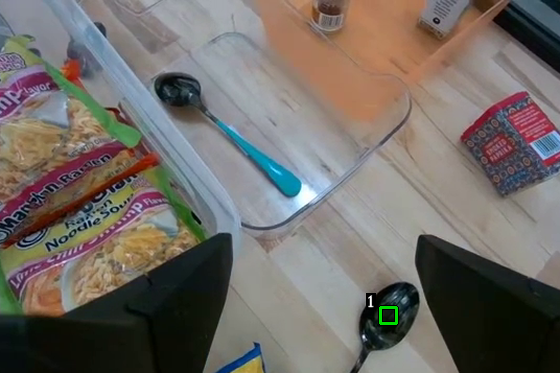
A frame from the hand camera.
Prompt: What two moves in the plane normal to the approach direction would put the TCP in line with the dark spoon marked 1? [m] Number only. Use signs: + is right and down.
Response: 0.068, 0.144

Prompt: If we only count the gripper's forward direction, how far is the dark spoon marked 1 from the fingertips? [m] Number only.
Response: 0.134

